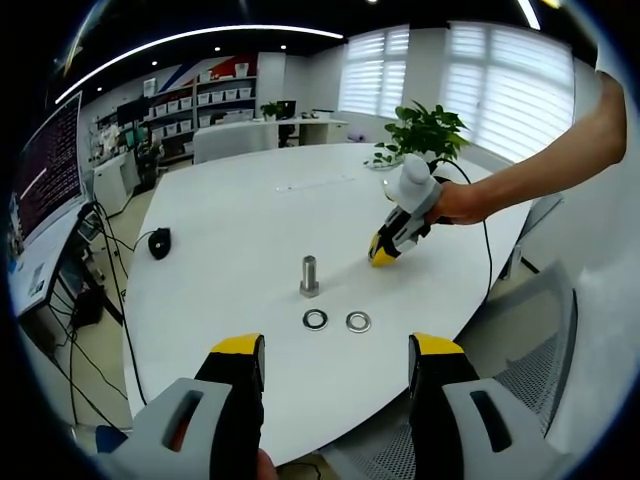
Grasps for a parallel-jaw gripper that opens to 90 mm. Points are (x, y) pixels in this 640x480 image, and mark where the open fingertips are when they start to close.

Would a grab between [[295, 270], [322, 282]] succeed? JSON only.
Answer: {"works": true}

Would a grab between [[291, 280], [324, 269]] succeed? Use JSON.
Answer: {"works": true}

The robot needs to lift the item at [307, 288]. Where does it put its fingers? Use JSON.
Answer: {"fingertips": [[294, 274], [323, 277]]}

